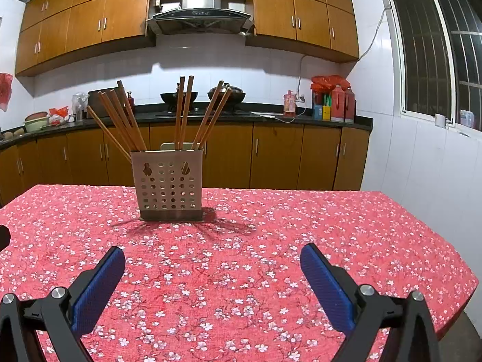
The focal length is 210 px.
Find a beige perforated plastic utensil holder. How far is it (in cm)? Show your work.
Location: (166, 177)
Edges: (135, 185), (201, 185)
Span in pixels = 201 − 135 = 66 px
Actual span ≈ 12.6 cm
Distance = focal length × actual span / span in pixels = 210 × 12.6 / 66 = 40.1 cm
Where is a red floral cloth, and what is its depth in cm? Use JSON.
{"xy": [214, 316], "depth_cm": 21.3}
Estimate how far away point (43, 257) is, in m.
0.26
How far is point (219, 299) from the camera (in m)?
0.24
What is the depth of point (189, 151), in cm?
36.0
